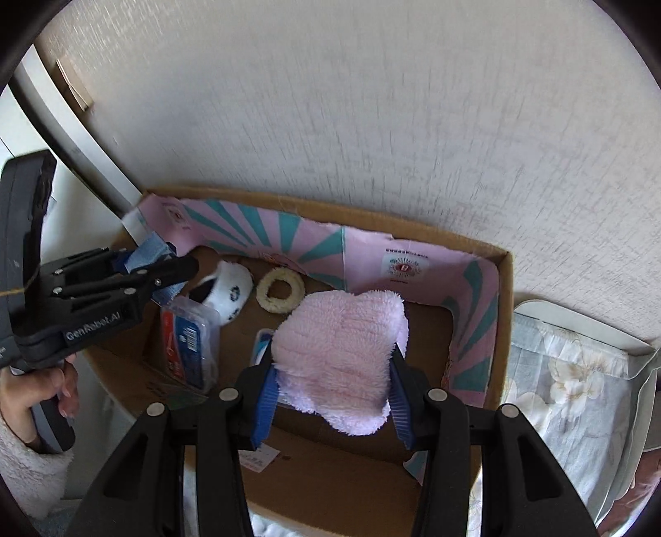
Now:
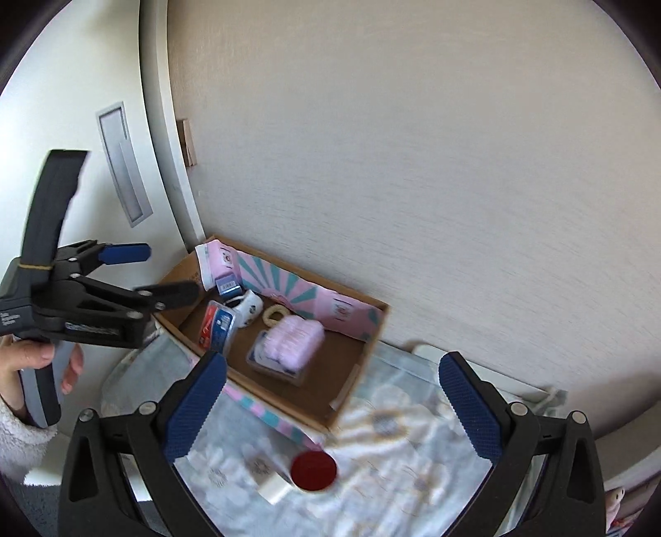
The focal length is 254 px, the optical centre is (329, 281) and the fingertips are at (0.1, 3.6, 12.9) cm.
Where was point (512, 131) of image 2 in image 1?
out of view
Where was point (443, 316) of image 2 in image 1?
[582, 258]
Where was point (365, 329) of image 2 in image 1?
[453, 293]
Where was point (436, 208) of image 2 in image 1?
out of view
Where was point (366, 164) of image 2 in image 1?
out of view
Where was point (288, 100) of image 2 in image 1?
out of view
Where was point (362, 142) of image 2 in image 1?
out of view
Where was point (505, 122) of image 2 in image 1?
out of view
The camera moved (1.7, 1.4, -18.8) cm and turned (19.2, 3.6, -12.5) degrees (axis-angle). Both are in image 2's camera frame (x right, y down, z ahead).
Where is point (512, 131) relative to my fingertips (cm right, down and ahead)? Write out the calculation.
In image 1: out of view, so can't triangulate
Depth: about 13.6 cm
Right of the camera: about 14.5 cm
Down from the camera: about -12.0 cm
From the fingertips = (right, down, depth) - fingertips = (14.5, -12.0, 13.6) - (0.1, 3.6, 12.9) = (14.4, -15.6, 0.7) cm
Between the fingers? no
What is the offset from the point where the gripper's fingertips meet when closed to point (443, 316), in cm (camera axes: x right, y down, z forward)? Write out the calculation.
In image 1: (582, 258)
Lens distortion: too large to triangulate
Depth: about 29.7 cm
Right of the camera: about 14.4 cm
Down from the camera: about 4.4 cm
From the fingertips = (right, down, depth) - fingertips = (14.4, 4.4, 29.7) - (0.1, 3.6, 12.9) = (14.3, 0.8, 16.8) cm
Between the fingers? no
